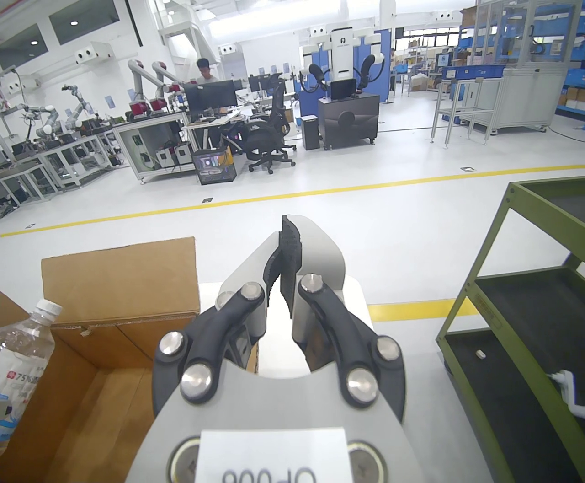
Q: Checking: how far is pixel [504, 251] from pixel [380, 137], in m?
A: 2.77 meters
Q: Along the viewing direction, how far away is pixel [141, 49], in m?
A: 4.79 meters
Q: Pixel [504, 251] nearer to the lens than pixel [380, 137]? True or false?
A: true
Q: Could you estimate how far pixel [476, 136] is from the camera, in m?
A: 2.90 meters
